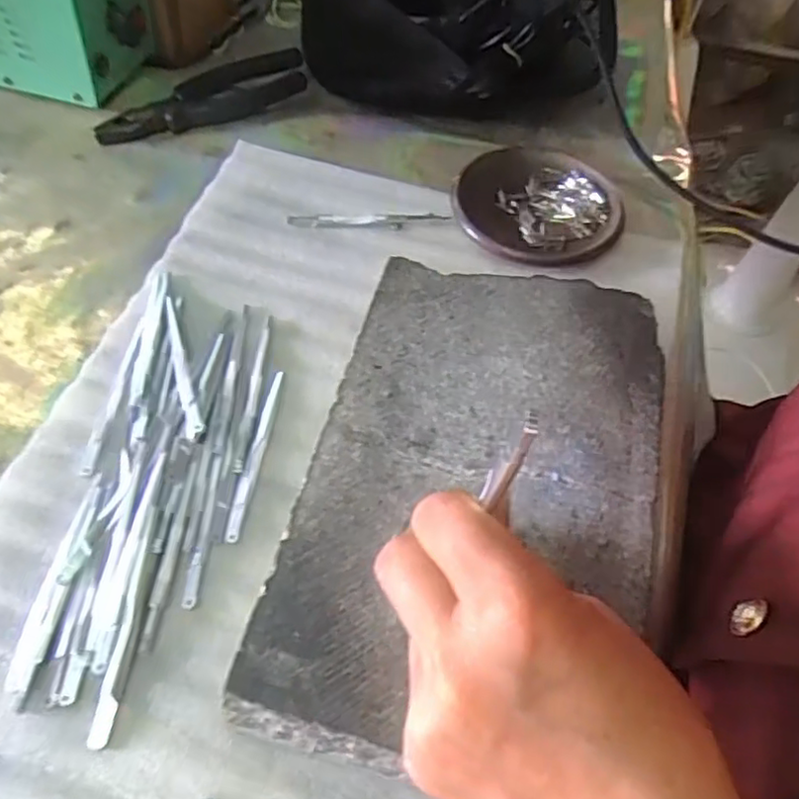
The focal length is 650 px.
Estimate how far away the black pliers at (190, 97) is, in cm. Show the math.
Edges: (94, 134), (303, 72)
Actual size parallel to the image plane ≈ 16.8 cm
Size in pixels = √((303 - 94)² + (134 - 72)²) = 218 px
Depth = focal length · actual size / size in pixels = 650 · 16.8 / 218 = 50.1 cm
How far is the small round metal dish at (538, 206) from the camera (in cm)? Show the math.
Edges: (452, 206), (623, 206)
Actual size parallel to the image plane ≈ 11.8 cm
Size in pixels = 623 - 452 = 171 px
Depth = focal length · actual size / size in pixels = 650 · 11.8 / 171 = 44.9 cm
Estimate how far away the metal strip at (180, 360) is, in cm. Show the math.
Edges: (168, 295), (197, 441)
Actual size parallel to the image plane ≈ 8.3 cm
Size in pixels = √((197 - 168)² + (441 - 295)²) = 149 px
Depth = focal length · actual size / size in pixels = 650 · 8.3 / 149 = 36.2 cm
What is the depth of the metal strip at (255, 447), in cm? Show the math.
Edges: (280, 370), (228, 544)
Actual size parallel to the image plane ≈ 9.6 cm
Size in pixels = √((280 - 228)² + (544 - 370)²) = 182 px
Depth = focal length · actual size / size in pixels = 650 · 9.6 / 182 = 34.3 cm
